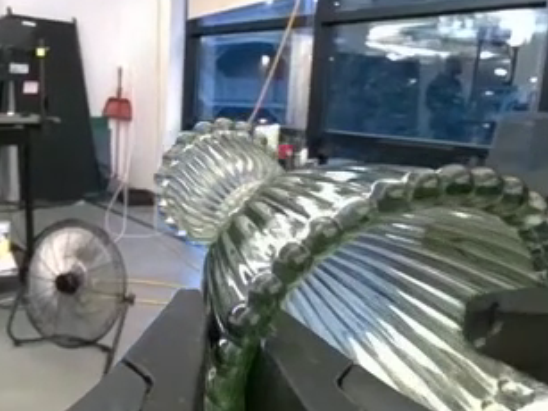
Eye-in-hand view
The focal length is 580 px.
Distance from camera: which is greater, the point at (x=134, y=36) or the point at (x=332, y=201)?
Answer:
The point at (x=134, y=36)
Work out how far the point at (x=45, y=125) is from the camera's viewpoint. (Unit: m)
Answer:
Around 3.01 m
Give the depth of the point at (x=156, y=272) relative to the camera. (Unit: m)
Answer:
Around 3.60 m
whats closer to the camera the point at (x=249, y=79) or the point at (x=504, y=276)
Answer:
The point at (x=504, y=276)
How far away from the viewer does the point at (x=232, y=79) sit? (Unit: m)
Answer:
Around 4.54 m
How far is it from the point at (x=45, y=125) over to the point at (x=134, y=36)? (Unit: m)
Answer:
Around 1.96 m
how far is the point at (x=249, y=79) from the point at (x=156, y=272) in real life
(Unit: m)
Answer:
Around 1.71 m
